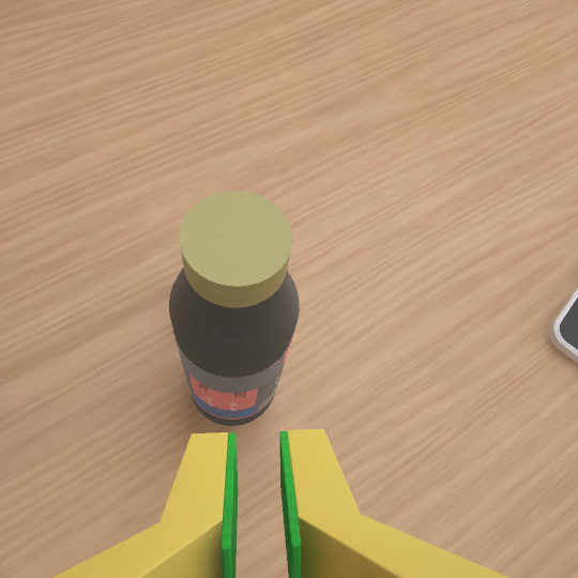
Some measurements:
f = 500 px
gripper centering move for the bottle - Left by 0.6cm, up by 0.6cm.
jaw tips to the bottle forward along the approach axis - 5.8cm.
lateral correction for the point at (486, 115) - Right by 16.7cm.
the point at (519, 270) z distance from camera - 29.5cm.
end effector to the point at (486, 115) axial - 29.8cm.
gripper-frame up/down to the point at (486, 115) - Up by 5.8cm.
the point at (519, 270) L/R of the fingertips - Right.
